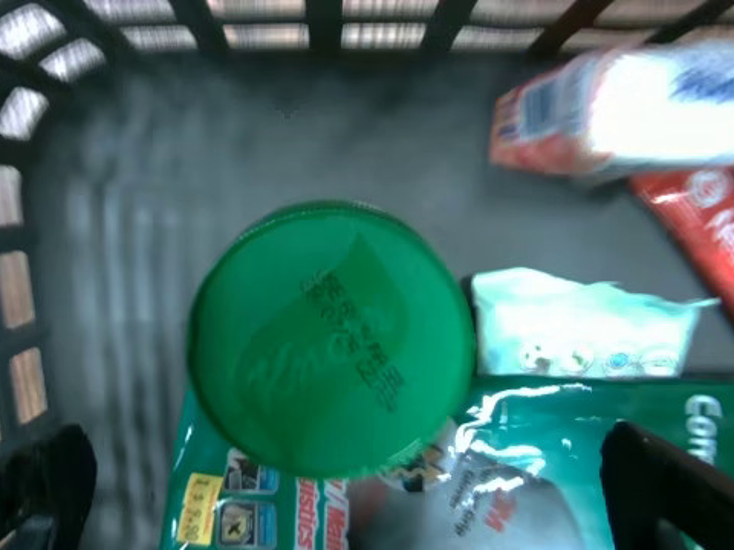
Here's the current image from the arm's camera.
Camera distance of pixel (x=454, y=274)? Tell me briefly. Somewhere near 0.194 m.
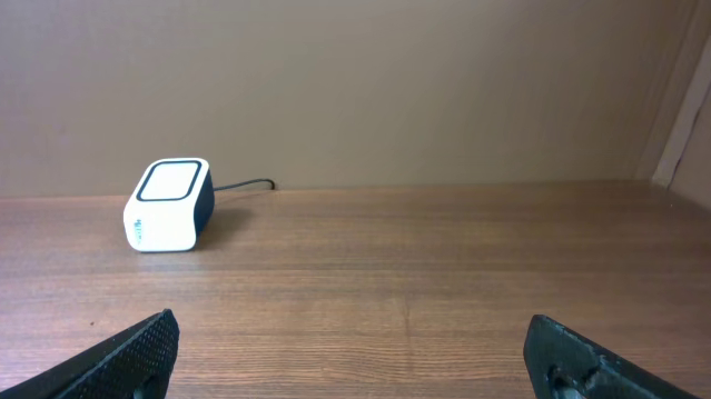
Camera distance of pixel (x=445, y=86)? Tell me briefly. Somewhere near 0.566 m.
